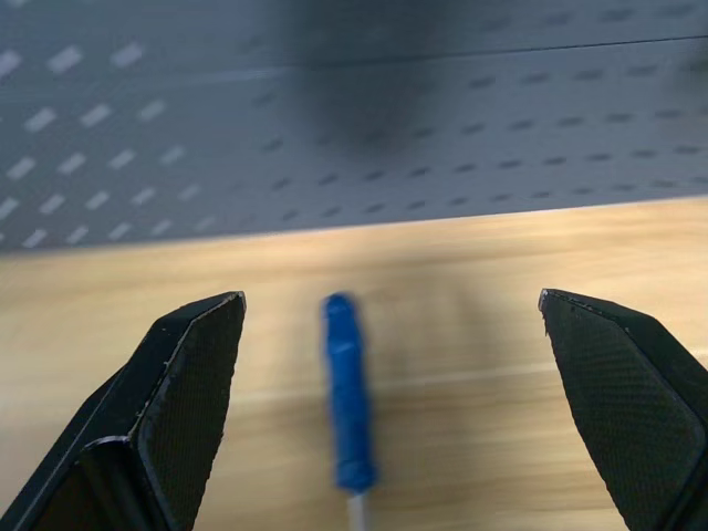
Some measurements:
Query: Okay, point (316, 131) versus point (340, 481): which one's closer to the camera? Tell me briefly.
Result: Of point (316, 131) and point (340, 481), the lower depth value goes to point (340, 481).
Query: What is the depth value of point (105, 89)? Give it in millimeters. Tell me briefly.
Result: Point (105, 89) has a depth from the camera of 173 millimetres.
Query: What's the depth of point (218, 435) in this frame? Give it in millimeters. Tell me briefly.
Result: In this image, the depth of point (218, 435) is roughly 84 millimetres.
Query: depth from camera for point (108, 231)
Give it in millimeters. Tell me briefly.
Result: The estimated depth of point (108, 231) from the camera is 249 millimetres.
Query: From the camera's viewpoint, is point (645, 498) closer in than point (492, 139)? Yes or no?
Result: yes
